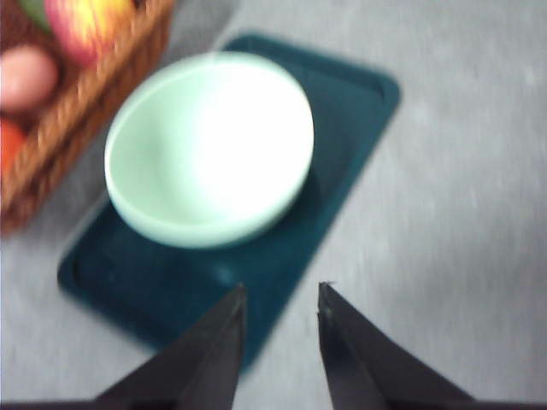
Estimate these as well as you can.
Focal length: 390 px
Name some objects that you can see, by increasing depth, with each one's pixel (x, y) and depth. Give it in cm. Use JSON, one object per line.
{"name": "dark teal tray", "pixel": [153, 290], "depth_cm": 27.0}
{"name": "brown wicker basket", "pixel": [85, 100], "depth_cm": 27.3}
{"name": "orange-red fruit", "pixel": [12, 138], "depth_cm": 28.7}
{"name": "light green bowl", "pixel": [213, 149], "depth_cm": 29.0}
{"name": "red and yellow apple", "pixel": [85, 30], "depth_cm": 29.3}
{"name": "brown egg", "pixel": [29, 75], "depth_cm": 31.7}

